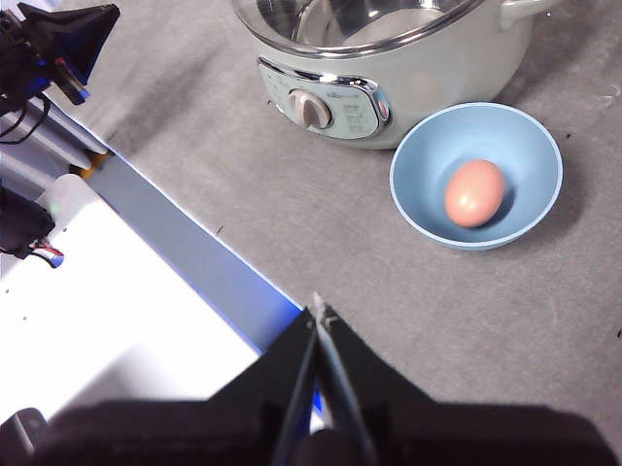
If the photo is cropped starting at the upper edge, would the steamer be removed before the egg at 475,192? Yes
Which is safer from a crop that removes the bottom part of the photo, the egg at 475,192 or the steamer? The steamer
